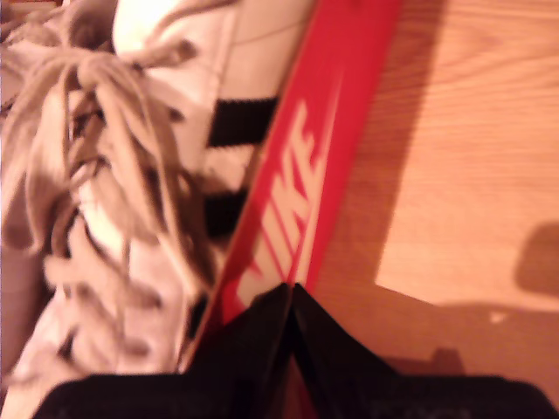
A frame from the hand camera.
The wooden desk at pixel <471, 157> is how far from the camera? No need to be exact. Tell me briefly.
Maybe 17 cm.
Would you say point <534, 243> is behind point <383, 179>, depth-wise, from the camera's view?
No.
how far away is point <410, 130> from the camera in this shot
No need to be exact. Answer in a sentence.
The camera is 19 cm from point <410, 130>.
